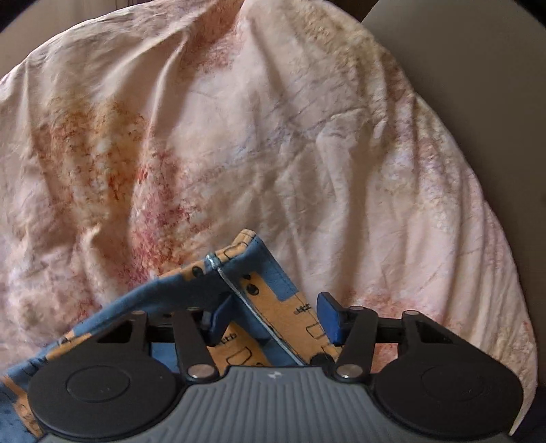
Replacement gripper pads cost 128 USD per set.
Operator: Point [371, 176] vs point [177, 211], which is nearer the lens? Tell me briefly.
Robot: Point [177, 211], I think.
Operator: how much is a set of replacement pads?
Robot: 128 USD
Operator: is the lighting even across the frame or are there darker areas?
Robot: uneven, darker areas at right and bottom
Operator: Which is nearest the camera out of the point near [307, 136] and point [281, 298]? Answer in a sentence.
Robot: Pretty sure it's point [281, 298].
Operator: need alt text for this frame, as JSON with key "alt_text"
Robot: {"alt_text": "Black gripper fingers over blue and tan fabric lying on a wrinkled pale pinkish surface"}
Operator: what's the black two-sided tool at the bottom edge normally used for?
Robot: gripping and picking up objects
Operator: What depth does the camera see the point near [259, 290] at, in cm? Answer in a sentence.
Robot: That's 13.6 centimetres.
